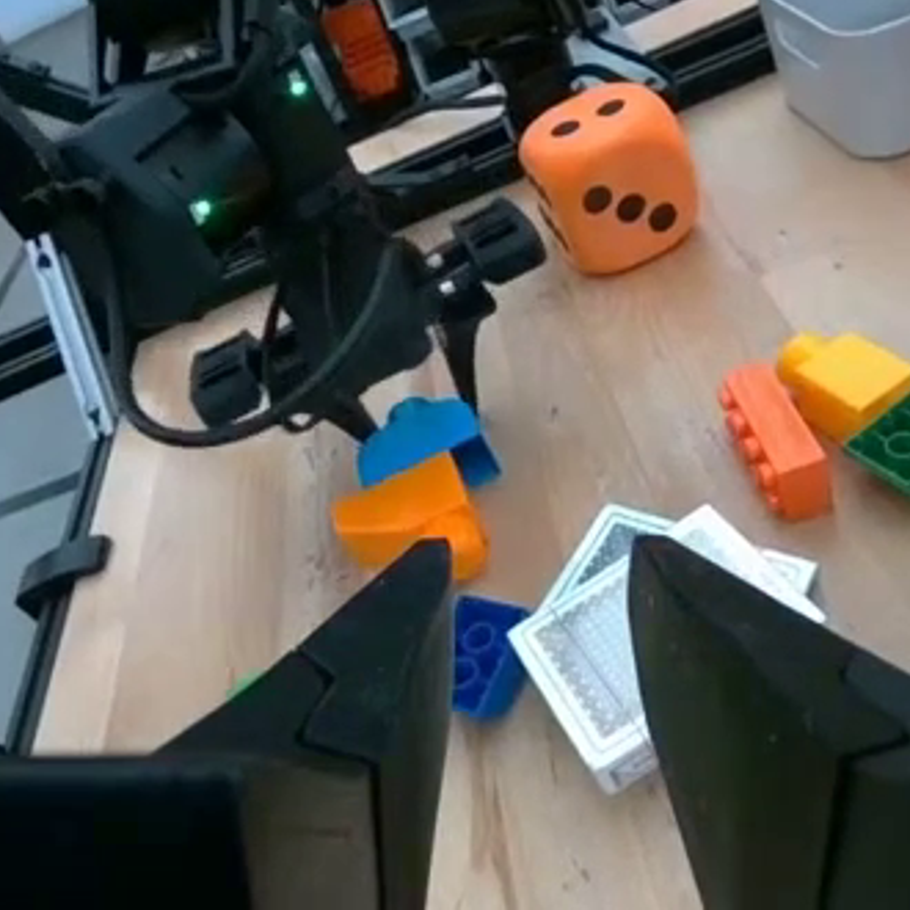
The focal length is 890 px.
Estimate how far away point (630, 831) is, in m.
0.300
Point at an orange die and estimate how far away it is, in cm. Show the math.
Location: (608, 166)
Edges: (578, 97), (650, 258)
Size in pixels = sqrt((650 - 578)**2 + (258 - 97)**2) = 176 px
True size ~ 10.1 cm
Distance = focal length * true size / size in pixels = 890 * 10.1 / 176 = 51.1 cm
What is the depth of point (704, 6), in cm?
72.4
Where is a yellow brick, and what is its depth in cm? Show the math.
Location: (847, 376)
Edges: (800, 405), (879, 345)
Size in pixels = sqrt((879 - 800)**2 + (405 - 345)**2) = 99 px
True size ~ 3.9 cm
Distance = focal length * true size / size in pixels = 890 * 3.9 / 99 = 35.1 cm
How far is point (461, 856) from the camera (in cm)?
31.6
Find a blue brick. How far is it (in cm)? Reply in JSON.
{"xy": [486, 663], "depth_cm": 34.7}
